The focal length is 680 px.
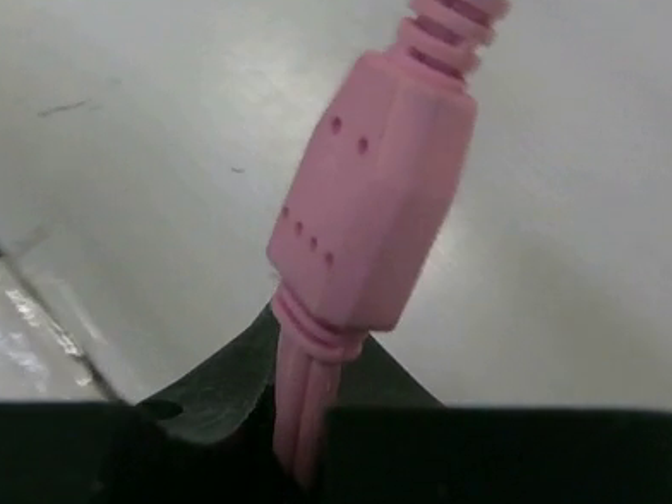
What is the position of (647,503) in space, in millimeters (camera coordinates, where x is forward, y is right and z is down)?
(31, 14, 11)

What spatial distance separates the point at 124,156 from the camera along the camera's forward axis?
30.0 centimetres

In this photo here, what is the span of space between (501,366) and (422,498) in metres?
0.244

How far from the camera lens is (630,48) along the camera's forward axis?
10.82 inches

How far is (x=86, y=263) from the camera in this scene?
0.296 meters

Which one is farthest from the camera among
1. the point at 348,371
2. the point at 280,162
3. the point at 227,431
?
the point at 280,162

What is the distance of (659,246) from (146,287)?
0.211 m

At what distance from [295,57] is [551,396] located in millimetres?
177

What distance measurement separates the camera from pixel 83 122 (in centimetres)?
30.5

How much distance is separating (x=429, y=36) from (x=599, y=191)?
0.223 meters

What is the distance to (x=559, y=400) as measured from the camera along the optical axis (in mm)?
262

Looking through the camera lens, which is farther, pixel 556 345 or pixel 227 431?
pixel 556 345

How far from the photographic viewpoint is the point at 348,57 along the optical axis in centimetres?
29.1

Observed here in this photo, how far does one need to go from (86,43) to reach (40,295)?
4.65 inches

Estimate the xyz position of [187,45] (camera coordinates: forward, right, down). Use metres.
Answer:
(0.303, -0.068, -0.095)

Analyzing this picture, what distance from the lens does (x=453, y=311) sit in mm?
272

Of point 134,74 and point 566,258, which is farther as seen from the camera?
point 134,74

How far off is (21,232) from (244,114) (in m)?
0.113

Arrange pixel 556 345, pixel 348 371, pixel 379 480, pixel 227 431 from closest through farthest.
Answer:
pixel 379 480 < pixel 227 431 < pixel 348 371 < pixel 556 345

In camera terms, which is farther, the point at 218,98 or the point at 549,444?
the point at 218,98

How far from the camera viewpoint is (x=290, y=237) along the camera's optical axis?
0.078 meters

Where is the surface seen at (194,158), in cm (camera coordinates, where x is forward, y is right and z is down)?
(29.5, -6.2, -4.1)

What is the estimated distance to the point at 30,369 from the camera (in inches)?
11.31
